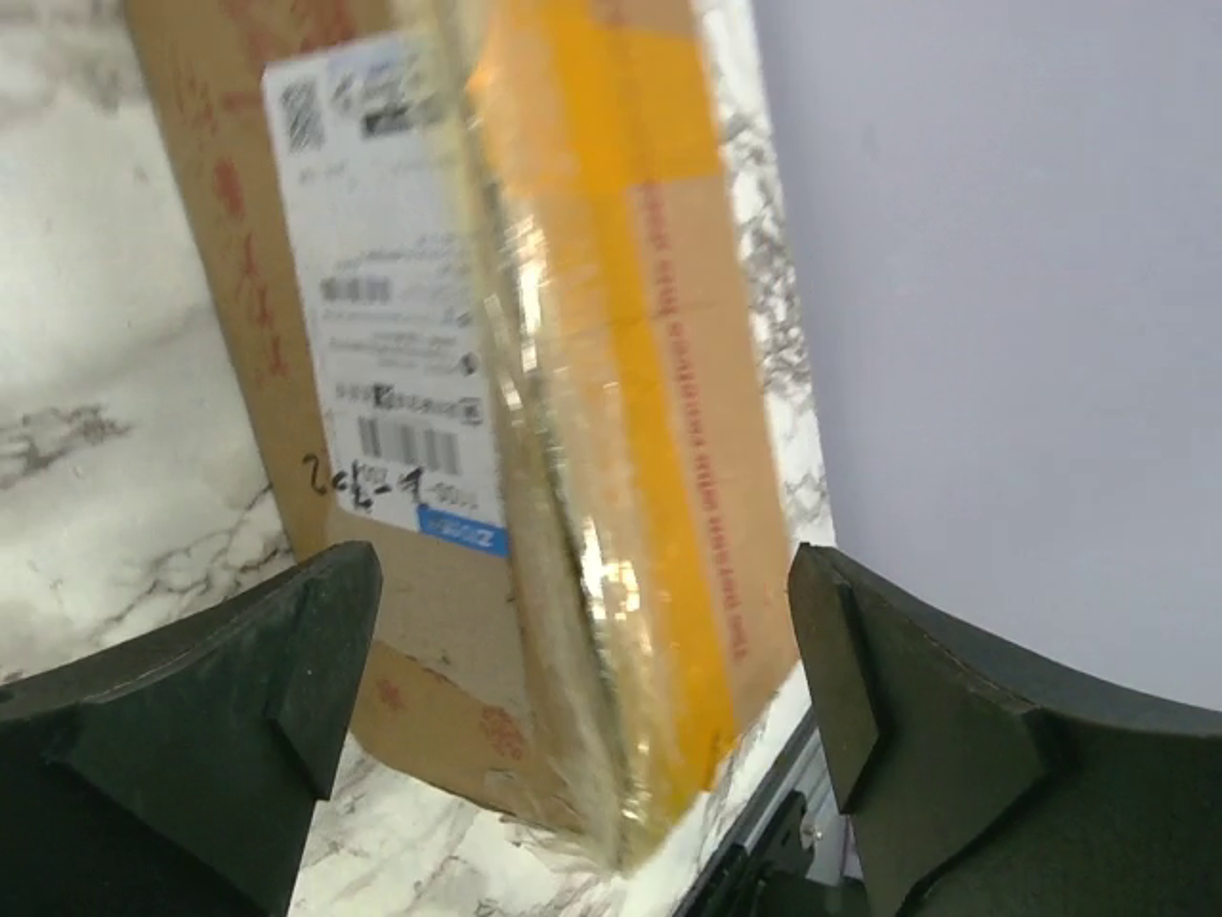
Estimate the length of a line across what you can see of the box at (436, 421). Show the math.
Physical span ≈ 17.8 cm
Edge pixels: (262, 454), (755, 363)
Span in the image = √((755 - 262)² + (454 - 363)²) = 501 px
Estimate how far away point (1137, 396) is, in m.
0.576
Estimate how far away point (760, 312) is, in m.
0.606
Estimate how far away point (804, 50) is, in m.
0.626
